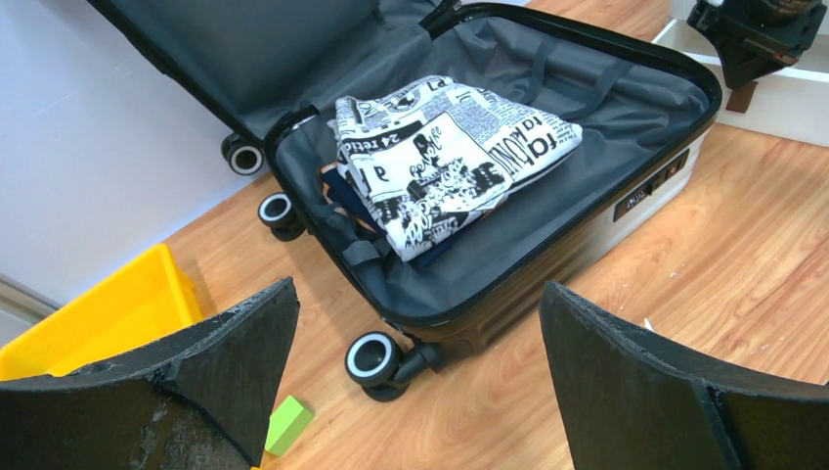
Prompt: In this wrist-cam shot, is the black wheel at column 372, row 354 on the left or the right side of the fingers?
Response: Left.

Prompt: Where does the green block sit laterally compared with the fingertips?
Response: 12.8 centimetres left.

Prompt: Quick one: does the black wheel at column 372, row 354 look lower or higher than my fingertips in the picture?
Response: Lower.

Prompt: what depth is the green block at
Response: About 41.5 centimetres.

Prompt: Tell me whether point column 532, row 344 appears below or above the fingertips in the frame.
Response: Below.

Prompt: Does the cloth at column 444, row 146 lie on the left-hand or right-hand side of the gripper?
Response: Right.

